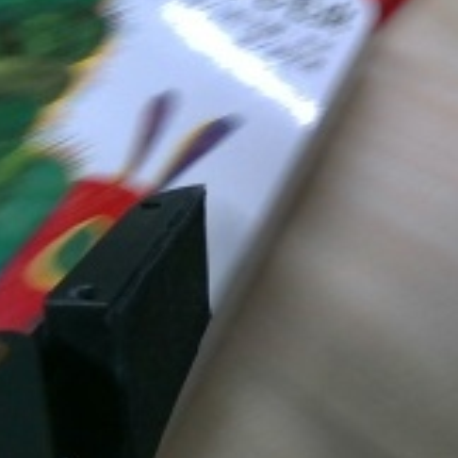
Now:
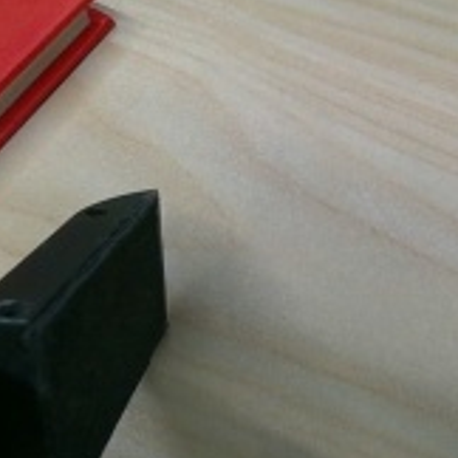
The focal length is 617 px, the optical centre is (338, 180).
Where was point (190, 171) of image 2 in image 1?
out of view
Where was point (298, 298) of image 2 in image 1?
out of view
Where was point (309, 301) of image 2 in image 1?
out of view
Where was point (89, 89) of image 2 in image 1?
out of view
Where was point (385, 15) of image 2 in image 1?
out of view
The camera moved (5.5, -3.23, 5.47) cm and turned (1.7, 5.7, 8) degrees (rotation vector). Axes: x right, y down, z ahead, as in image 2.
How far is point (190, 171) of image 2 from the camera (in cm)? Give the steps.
Same point in image 1: out of view, so can't triangulate
Estimated depth ~ 11.6 cm
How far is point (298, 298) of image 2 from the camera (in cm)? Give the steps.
Same point in image 1: out of view, so can't triangulate
Estimated depth ~ 10.4 cm
